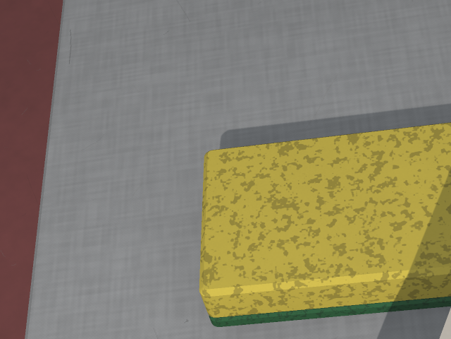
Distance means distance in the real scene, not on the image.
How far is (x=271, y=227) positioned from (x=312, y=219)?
0.02 meters

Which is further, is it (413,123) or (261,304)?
(413,123)

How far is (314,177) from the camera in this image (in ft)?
1.41

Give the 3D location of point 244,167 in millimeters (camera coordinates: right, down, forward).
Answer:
(8, -1, 440)

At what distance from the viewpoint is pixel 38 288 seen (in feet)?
1.49

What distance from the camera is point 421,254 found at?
39.7 cm

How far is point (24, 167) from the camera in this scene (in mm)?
1568

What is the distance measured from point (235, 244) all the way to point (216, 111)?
9.8 centimetres

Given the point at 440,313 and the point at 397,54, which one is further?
the point at 397,54

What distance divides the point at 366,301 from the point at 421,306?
0.069 ft

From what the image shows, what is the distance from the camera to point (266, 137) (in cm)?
48.2

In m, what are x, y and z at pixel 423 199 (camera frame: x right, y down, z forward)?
(0.075, 0.011, 0.413)

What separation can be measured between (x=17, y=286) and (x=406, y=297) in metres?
1.09

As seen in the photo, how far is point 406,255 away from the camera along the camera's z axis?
15.69 inches

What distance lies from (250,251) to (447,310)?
3.04 inches

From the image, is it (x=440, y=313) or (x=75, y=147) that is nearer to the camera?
(x=440, y=313)

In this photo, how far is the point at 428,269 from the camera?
0.39 m

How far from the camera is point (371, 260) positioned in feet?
1.31

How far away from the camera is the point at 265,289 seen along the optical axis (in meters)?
0.40

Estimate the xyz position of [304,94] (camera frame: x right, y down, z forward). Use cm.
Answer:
(3.6, -3.4, 49.4)
